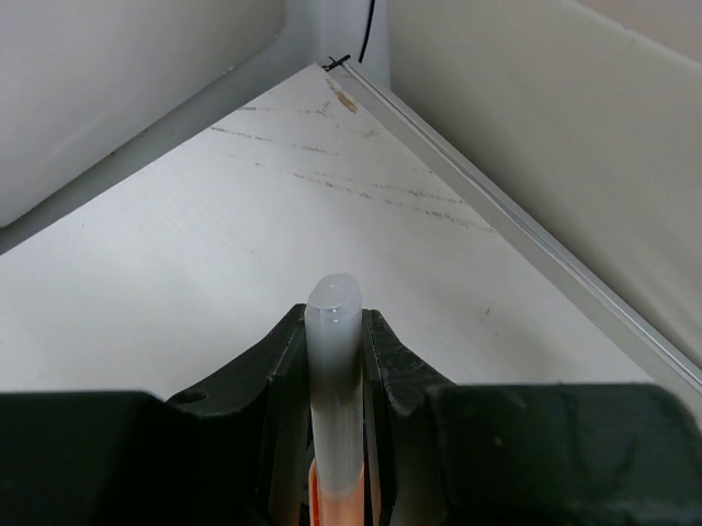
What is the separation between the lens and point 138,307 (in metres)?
0.334

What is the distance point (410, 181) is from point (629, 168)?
0.172m

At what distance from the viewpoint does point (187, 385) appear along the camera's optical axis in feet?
1.041

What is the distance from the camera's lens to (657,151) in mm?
283

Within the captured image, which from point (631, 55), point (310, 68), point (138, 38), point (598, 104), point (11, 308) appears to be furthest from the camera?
point (310, 68)

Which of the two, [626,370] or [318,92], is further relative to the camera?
[318,92]

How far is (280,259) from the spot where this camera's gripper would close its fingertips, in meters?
0.219

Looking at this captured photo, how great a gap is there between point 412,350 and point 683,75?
0.247m

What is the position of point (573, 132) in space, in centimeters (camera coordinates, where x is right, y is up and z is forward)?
(16.9, 10.6, 32.9)

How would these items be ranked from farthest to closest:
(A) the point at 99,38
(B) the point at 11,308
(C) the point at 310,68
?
1. (C) the point at 310,68
2. (A) the point at 99,38
3. (B) the point at 11,308

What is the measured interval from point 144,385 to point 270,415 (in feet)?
0.899

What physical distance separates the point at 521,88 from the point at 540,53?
0.115ft

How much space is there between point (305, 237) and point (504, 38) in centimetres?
22.4

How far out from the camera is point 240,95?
51.8 cm

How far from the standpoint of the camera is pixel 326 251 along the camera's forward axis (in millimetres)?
366

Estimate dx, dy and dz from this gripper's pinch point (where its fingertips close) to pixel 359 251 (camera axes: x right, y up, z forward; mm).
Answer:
(10, 31, 219)

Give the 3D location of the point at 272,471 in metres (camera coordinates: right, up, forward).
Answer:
(-0.016, -0.041, 0.086)

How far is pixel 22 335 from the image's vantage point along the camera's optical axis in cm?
31.9

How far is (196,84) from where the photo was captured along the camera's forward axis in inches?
18.48

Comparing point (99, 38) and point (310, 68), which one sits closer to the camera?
point (99, 38)

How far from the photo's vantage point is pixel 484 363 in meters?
0.343

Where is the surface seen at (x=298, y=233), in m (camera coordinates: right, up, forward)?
(-0.047, 0.030, 0.370)

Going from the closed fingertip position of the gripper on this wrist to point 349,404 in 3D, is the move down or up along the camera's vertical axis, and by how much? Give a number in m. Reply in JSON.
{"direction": "down", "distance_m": 0.026}

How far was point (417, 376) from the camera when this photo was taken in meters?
0.085

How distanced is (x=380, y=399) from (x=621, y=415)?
0.167 feet

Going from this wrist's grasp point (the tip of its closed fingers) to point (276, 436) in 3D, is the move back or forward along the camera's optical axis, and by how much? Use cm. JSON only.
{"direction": "back", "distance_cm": 5.9}

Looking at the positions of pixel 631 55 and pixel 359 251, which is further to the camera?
pixel 359 251
